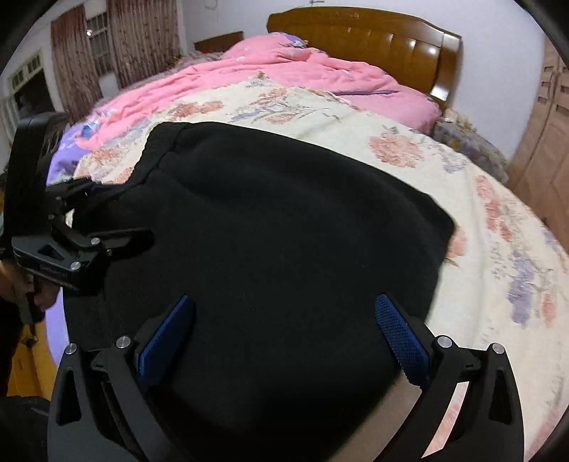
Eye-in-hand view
Q1. Camera distance of pixel <325, 383> in inches? Format: JSON
A1. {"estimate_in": 3.4}

Q2. the depth at pixel <447, 116> in inches? Format: JSON
A2. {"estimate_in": 39.0}

Q3. distance from camera to pixel <232, 218> in inches? Format: JSON
A3. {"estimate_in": 5.5}

